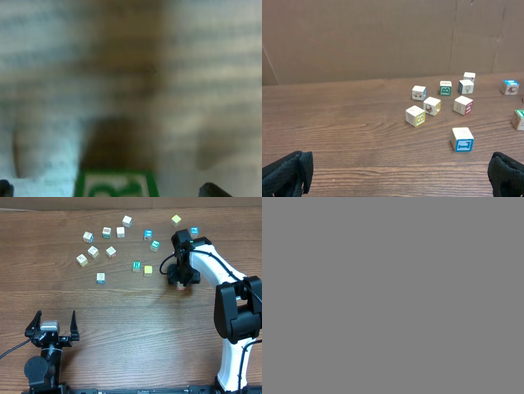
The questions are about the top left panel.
true distance point <219, 3> to point <146, 147>:
2.2 inches
point <219, 3> range from camera:
3.3 inches
point <198, 140> distance from viewpoint:
4.1 inches
depth to point <83, 25>:
3.3 inches
distance point <29, 176> to point <198, 140>:
2.6 inches
Distance (point <171, 182>, point <232, 160>):
1.0 inches
point <232, 160> camera distance:
4.3 inches
point <171, 182> depth (from camera):
4.3 inches
